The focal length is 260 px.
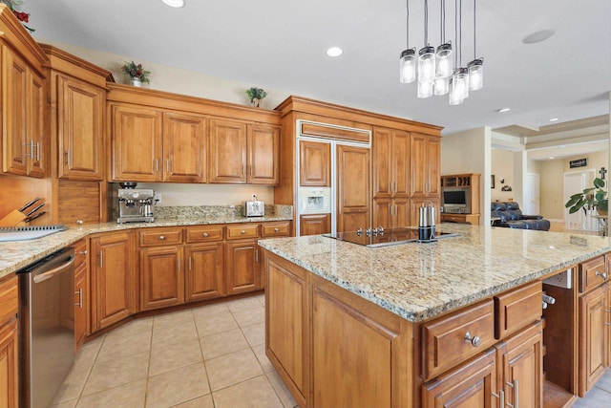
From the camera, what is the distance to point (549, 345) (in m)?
1.54

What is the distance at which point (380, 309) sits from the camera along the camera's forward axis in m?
0.85

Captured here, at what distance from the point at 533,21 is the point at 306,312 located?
3.15 meters

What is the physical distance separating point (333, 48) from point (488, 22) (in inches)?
55.3

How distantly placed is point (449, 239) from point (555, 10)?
7.19ft

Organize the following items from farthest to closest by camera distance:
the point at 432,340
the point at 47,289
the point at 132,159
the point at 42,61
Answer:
the point at 132,159
the point at 42,61
the point at 47,289
the point at 432,340

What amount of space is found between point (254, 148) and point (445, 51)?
7.58 ft

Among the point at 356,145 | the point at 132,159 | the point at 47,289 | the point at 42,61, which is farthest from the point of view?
the point at 356,145

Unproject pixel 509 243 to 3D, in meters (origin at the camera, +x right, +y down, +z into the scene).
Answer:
(1.30, 0.25, 1.66)

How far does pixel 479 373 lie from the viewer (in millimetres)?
891

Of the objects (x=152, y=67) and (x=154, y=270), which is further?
(x=152, y=67)

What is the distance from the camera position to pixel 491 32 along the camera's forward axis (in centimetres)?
248

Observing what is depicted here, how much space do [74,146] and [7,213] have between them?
0.71 meters

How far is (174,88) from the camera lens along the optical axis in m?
3.20

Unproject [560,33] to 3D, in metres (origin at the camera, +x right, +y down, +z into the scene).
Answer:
(2.46, -1.64, 2.51)

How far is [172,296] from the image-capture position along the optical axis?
2.70 meters

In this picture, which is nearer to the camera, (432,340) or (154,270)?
(432,340)

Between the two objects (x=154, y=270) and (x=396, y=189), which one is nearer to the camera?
(x=154, y=270)

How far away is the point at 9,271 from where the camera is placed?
1074mm

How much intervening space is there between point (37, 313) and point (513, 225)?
781 cm

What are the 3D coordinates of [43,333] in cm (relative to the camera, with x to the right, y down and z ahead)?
(-135, 67, 134)

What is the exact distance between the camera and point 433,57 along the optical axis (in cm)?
172

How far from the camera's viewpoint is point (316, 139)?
11.2 ft
